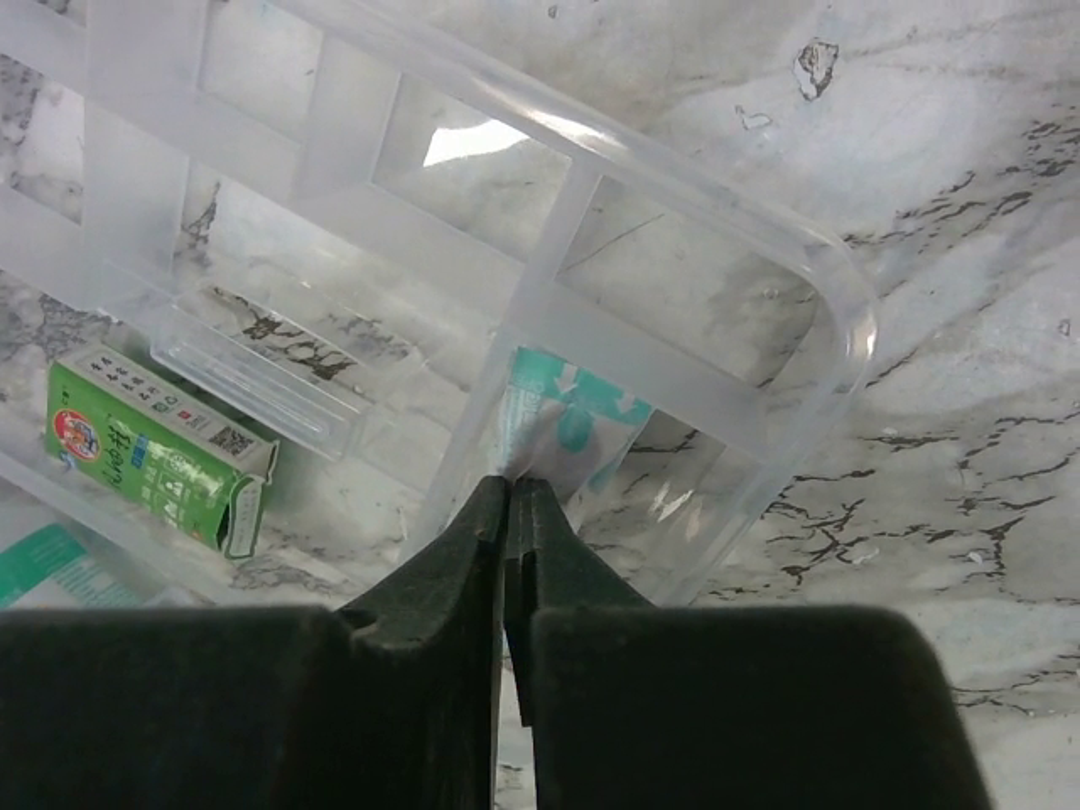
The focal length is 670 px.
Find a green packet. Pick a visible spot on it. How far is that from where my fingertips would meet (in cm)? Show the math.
Where the fingertips would meet: pixel (512, 489), depth ≈ 14.9 cm
Green packet: pixel (122, 426), depth ≈ 16.8 cm
Forward = object depth - fingertip depth = 16.8 - 14.9 = 1.9 cm
Right of the fingertips ≈ -10.0 cm
Down from the fingertips ≈ -1.4 cm
Total distance = √(forward² + right² + down²) = √(1.9² + (-10.0)² + (-1.4)²) = 10.3 cm
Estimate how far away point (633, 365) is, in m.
0.140
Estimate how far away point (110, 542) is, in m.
0.227
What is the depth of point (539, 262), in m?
0.140
